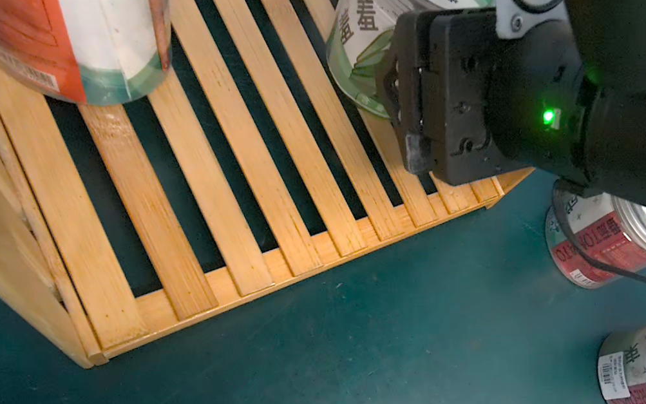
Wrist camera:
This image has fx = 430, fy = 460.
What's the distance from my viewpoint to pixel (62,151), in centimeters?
24.8 cm
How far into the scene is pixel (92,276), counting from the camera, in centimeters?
22.5 cm
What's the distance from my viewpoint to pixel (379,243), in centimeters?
27.5 cm
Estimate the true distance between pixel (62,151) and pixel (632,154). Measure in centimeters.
25.1 cm
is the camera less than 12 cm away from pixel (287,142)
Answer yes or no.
no
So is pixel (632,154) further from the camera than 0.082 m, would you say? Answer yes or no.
yes
